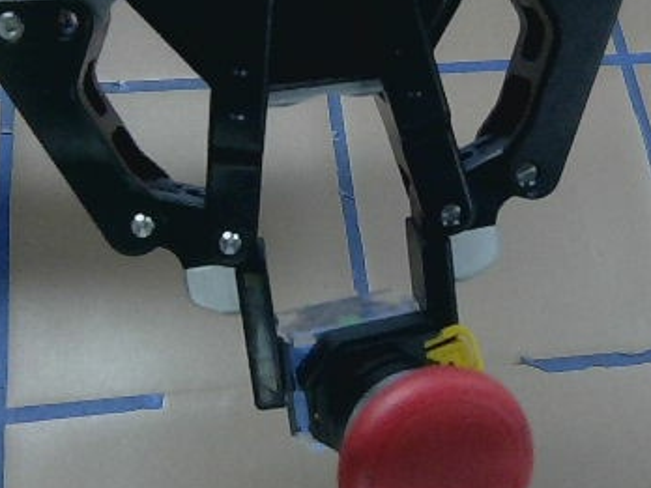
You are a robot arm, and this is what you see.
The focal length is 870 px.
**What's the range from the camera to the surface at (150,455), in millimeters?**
546mm

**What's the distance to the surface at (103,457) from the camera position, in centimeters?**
54cm

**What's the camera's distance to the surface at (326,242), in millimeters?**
611mm

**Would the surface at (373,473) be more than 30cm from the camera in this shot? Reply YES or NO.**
NO

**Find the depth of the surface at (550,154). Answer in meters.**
0.21m

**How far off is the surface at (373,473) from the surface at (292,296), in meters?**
0.43m

